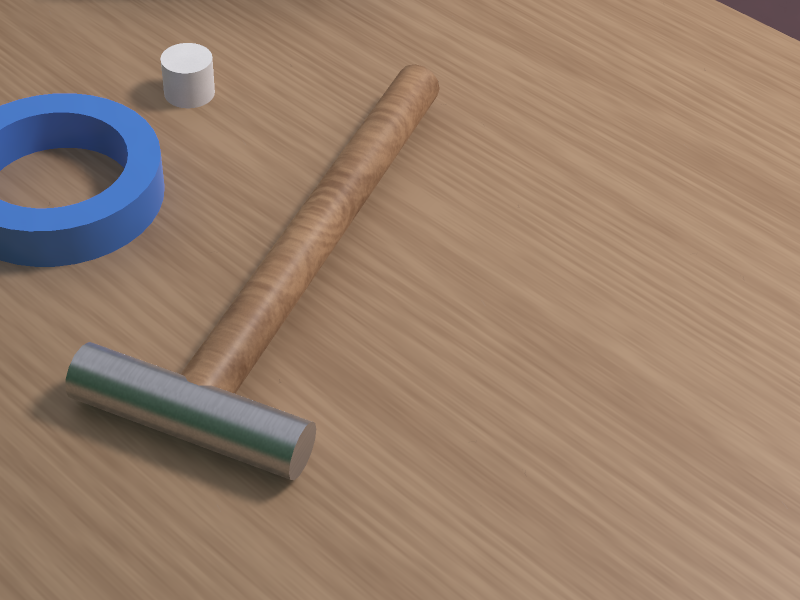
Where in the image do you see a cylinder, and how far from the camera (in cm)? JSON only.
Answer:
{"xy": [187, 75], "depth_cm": 77.1}

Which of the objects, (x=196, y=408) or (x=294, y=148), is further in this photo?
(x=294, y=148)

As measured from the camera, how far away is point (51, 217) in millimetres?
684

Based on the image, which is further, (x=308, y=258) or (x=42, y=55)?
(x=42, y=55)

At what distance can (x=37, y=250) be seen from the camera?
0.686 meters

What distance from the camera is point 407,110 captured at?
756 millimetres

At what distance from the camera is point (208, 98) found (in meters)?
0.789

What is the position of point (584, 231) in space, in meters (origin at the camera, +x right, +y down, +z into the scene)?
(0.096, -0.035, 0.727)

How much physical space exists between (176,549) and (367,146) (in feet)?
0.811

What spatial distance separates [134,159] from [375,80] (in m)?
0.163

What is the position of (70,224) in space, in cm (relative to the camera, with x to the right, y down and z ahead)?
(-16.0, -3.7, 68.1)

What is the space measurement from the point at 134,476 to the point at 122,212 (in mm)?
149

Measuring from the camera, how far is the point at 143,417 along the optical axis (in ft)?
2.004

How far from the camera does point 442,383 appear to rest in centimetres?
65.0

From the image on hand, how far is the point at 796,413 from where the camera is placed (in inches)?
25.40

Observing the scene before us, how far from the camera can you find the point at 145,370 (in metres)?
0.614

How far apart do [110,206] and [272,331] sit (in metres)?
0.112

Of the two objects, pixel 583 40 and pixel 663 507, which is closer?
pixel 663 507
